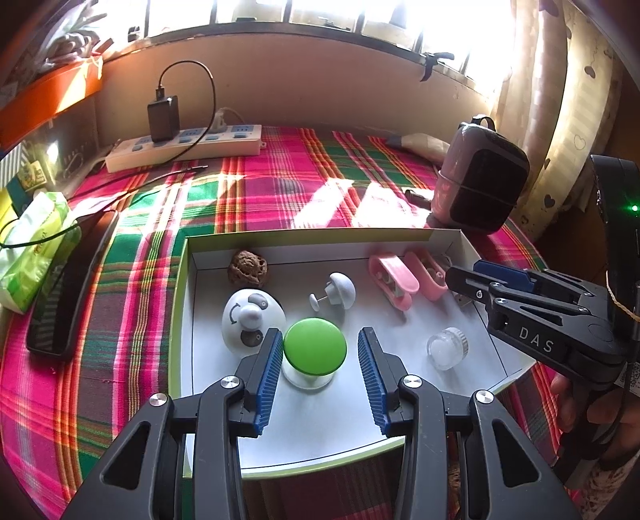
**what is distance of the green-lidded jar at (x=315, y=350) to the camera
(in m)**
0.120

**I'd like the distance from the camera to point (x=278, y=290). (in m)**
0.176

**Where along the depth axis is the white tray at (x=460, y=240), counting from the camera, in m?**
0.211

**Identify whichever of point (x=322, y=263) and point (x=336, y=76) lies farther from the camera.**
point (x=336, y=76)

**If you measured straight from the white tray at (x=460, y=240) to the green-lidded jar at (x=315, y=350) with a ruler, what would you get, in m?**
0.180

